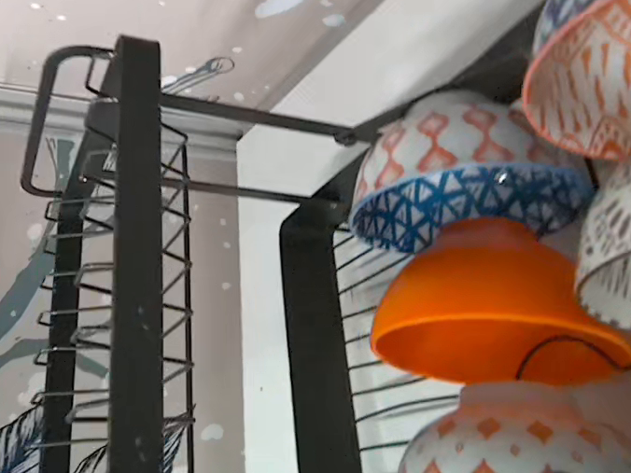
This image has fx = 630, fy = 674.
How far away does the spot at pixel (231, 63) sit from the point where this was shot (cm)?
The spot at pixel (231, 63) is at a depth of 68.9 cm.
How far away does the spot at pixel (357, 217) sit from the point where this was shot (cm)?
The spot at pixel (357, 217) is at a depth of 33.4 cm.
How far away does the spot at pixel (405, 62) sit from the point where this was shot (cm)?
The spot at pixel (405, 62) is at a depth of 49.9 cm.
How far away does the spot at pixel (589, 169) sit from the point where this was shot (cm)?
The spot at pixel (589, 169) is at a depth of 31.8 cm.
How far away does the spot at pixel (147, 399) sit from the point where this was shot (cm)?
The spot at pixel (147, 399) is at a depth of 21.2 cm.
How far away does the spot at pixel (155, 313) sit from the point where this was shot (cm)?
The spot at pixel (155, 313) is at a depth of 22.1 cm.
